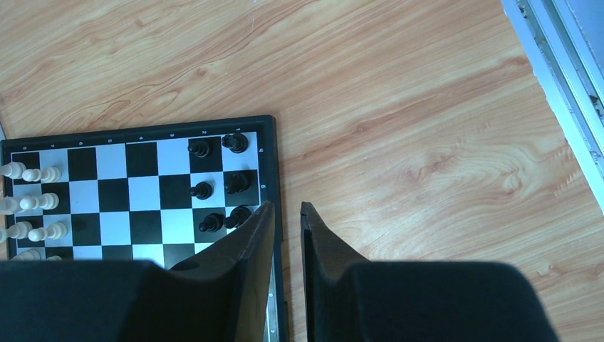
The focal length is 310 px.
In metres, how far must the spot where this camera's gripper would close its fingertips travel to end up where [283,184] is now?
0.13

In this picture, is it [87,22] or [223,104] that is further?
[87,22]

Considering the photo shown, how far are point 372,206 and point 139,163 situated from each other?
0.22 meters

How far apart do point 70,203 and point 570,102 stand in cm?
46.3

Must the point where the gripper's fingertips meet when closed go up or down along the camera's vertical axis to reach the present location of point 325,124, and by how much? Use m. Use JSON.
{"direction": "up", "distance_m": 0.060}

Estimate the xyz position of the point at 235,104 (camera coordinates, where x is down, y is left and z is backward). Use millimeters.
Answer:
(-61, 60, -287)

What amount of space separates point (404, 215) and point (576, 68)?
0.694 ft

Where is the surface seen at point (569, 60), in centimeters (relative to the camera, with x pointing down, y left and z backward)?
(-9.4, -23.4, -26.3)

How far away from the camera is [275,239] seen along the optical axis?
0.27 meters

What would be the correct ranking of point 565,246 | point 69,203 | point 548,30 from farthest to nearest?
point 69,203
point 548,30
point 565,246

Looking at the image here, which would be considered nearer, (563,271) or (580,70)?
(563,271)

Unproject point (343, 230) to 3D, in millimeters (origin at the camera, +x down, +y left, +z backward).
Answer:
(55, -40, -273)

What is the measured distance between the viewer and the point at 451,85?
0.26 meters

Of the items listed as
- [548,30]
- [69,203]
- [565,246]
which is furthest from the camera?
[69,203]

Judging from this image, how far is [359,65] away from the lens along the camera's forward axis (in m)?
0.27

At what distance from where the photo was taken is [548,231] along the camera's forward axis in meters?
0.25

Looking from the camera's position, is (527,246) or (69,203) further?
(69,203)

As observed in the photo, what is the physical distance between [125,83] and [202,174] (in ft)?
0.42

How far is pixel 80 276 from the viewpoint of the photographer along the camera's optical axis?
1.27 inches

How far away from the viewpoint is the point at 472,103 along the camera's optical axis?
256 mm

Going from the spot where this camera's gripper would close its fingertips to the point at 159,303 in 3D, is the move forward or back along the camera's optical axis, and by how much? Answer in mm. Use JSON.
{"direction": "back", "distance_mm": 110}

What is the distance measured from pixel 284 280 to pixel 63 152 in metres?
0.25

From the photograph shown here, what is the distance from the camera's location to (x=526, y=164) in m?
0.25

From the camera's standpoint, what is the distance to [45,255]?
0.30 metres

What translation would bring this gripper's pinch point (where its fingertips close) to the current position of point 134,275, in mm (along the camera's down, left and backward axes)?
(-8, 12, 116)

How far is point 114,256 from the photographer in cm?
28.9

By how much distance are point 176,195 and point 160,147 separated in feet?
0.15
